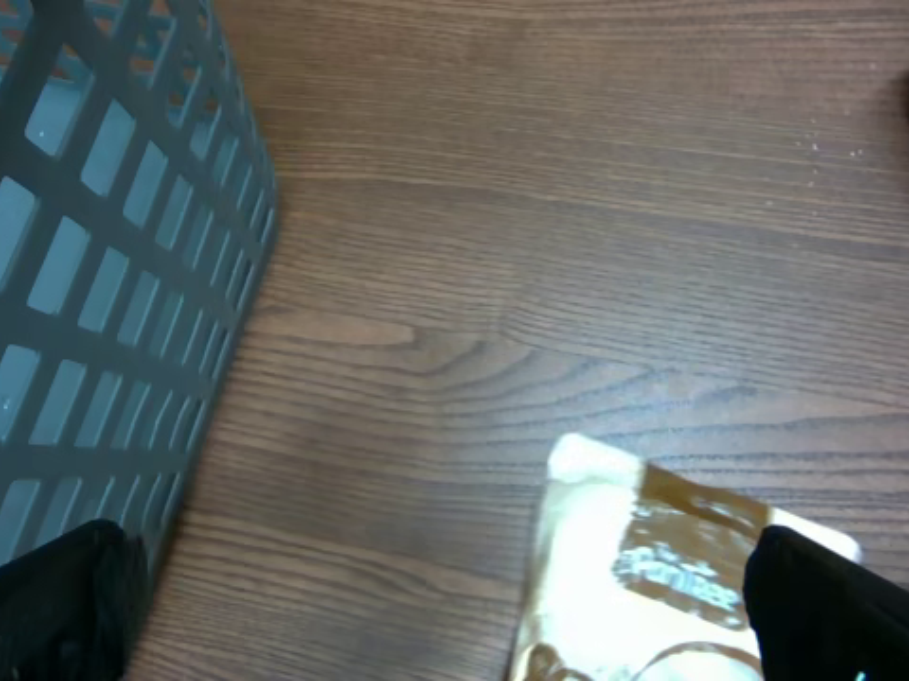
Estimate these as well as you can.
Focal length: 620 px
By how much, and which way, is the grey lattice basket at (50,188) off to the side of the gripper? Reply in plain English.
10.1 cm left.
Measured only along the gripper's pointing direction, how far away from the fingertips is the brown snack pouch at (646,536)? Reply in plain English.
About 16.9 cm along the axis.
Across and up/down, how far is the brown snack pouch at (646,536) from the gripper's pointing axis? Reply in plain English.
The sideways and vertical offset from the gripper's axis to the brown snack pouch at (646,536) is 11.3 cm right and 15.7 cm down.
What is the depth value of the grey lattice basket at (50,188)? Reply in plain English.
The depth is 16.4 cm.
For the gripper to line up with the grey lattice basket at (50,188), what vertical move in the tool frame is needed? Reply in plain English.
A correction of 3.7 cm up.
